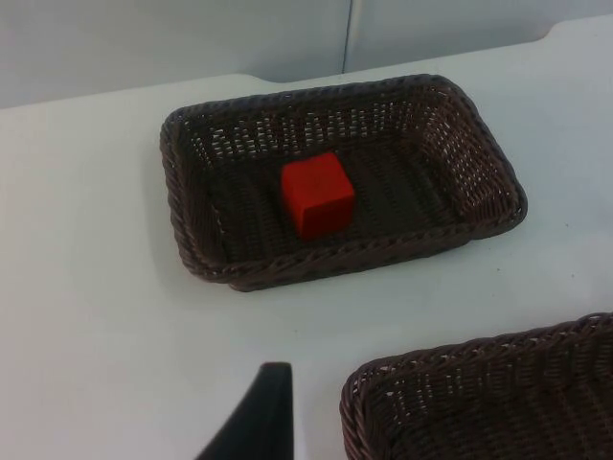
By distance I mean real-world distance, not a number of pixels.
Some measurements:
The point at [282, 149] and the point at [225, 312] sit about 7 in from each other.
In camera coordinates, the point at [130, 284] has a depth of 20 in.
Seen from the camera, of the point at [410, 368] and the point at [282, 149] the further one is the point at [282, 149].
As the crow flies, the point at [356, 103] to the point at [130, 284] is 11 in.
